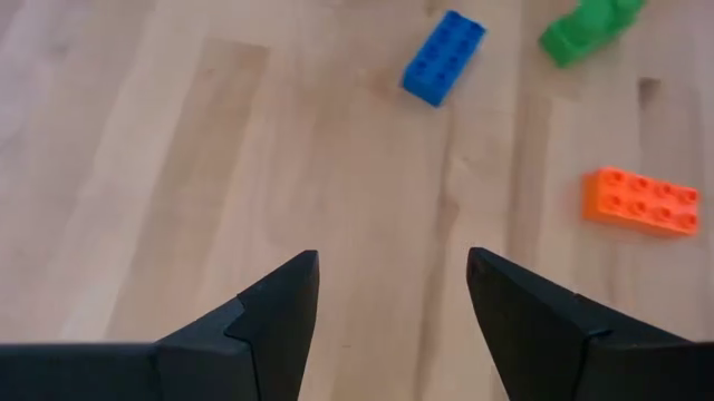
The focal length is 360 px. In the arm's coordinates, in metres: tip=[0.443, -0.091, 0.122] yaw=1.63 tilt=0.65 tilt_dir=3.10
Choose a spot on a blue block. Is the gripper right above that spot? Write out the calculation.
Blue block: at (435, 68)
Going straight down, the gripper lands at: (362, 292)
Error right in the picture ≈ 0.049 m
Error up in the picture ≈ 0.146 m
Picture right, in the arm's axes = (cos(yaw), sin(yaw)) = (cos(1.63), sin(1.63)) = (-0.059, 0.998)
Picture up, in the arm's axes = (-sin(yaw), cos(yaw)) = (-0.998, -0.059)
Move = error right × picture right + error up × picture up = 0.049 × (-0.059, 0.998) + 0.146 × (-0.998, -0.059) = (-0.149, 0.040) m
New position = tip + move = (0.443, -0.091) + (-0.149, 0.040) = (0.294, -0.051) m
Length of the move = √((-0.149)² + 0.040²) = 0.154 m
Lined up (within 0.02 m)? 0.154 ≥ 0.02, so no
